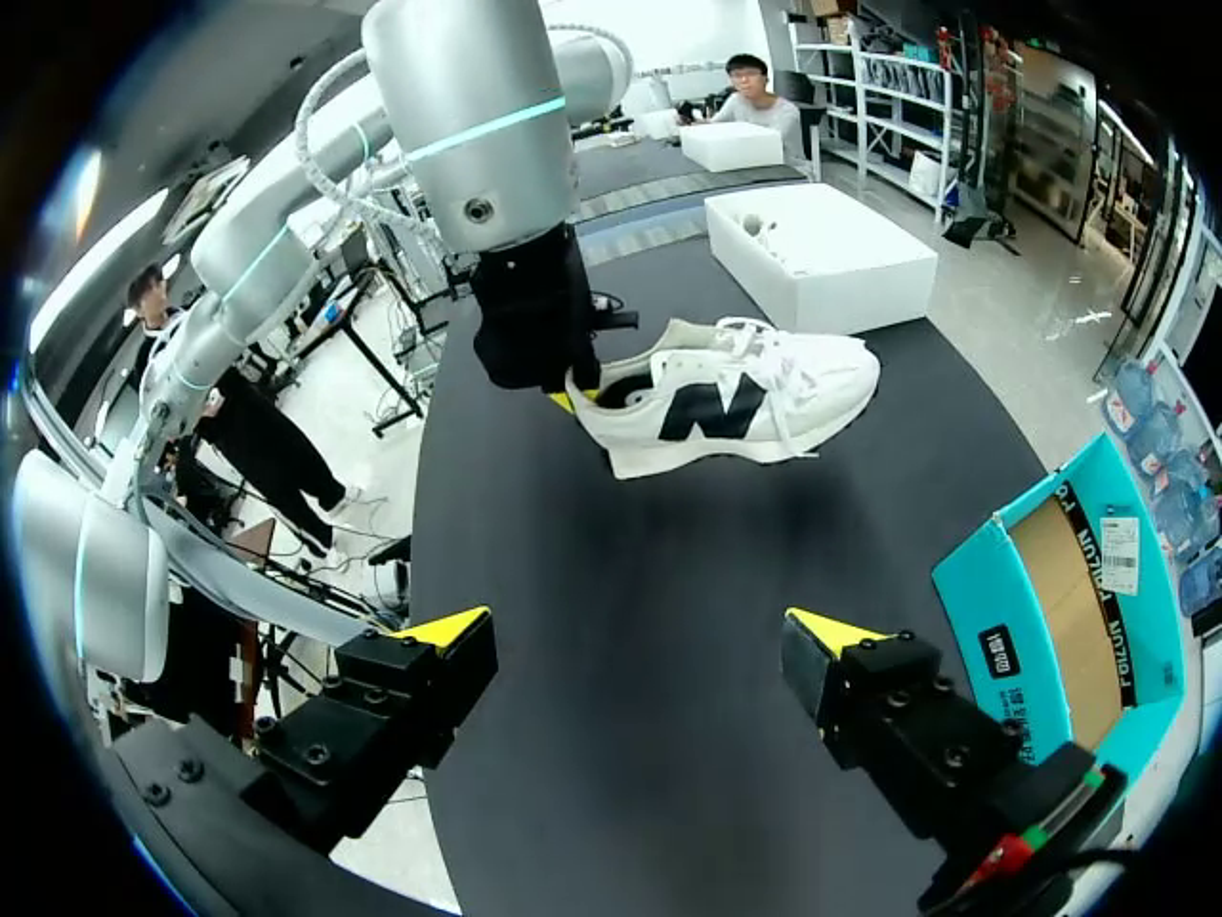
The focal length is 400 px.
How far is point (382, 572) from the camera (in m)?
1.00
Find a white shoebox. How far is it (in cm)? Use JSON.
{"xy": [842, 281], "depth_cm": 49.1}
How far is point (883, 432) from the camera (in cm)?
48.2
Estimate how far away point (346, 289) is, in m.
1.55
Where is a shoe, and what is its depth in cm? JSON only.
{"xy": [749, 390], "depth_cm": 32.2}
